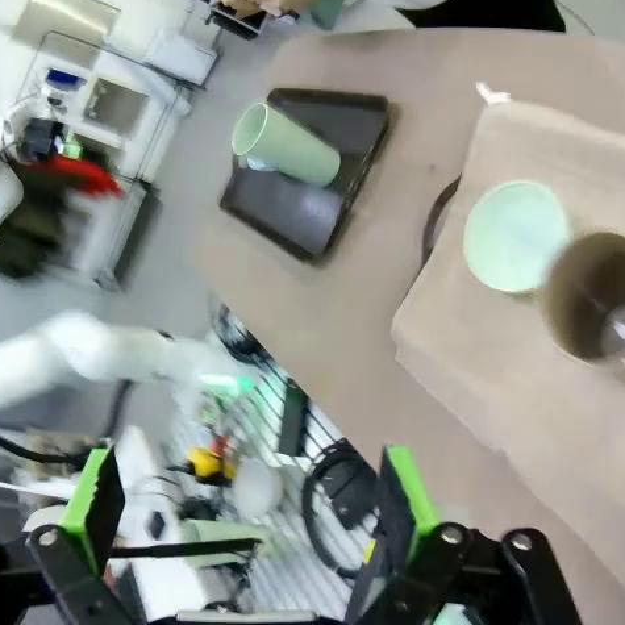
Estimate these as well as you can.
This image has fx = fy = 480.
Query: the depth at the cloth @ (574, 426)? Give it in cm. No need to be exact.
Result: 35 cm
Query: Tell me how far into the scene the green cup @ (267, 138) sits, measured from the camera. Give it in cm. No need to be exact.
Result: 63 cm
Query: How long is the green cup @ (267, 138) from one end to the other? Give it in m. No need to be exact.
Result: 0.17 m
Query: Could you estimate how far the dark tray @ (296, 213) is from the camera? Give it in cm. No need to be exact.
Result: 78 cm
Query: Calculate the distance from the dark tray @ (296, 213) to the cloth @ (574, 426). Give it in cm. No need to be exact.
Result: 55 cm
